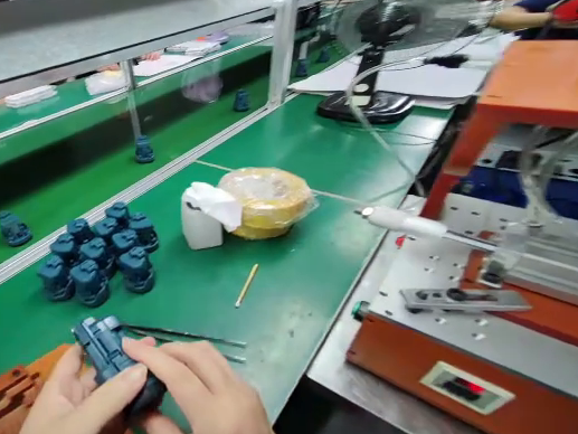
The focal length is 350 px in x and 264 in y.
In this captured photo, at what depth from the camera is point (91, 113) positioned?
1.123 m

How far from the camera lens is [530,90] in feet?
1.084

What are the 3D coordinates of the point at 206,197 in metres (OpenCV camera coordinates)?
(-0.105, -0.030, 0.518)

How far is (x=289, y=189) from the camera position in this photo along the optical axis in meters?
0.612

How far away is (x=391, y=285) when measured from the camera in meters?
0.484

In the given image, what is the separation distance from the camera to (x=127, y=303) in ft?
1.671

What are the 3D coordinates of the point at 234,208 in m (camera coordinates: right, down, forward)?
(-0.068, -0.011, 0.535)

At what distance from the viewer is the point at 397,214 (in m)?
0.498

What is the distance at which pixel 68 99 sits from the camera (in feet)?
4.015

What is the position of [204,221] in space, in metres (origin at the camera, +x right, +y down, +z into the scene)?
(-0.120, 0.015, 0.578)

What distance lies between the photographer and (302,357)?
52.0cm

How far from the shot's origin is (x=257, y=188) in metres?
0.604
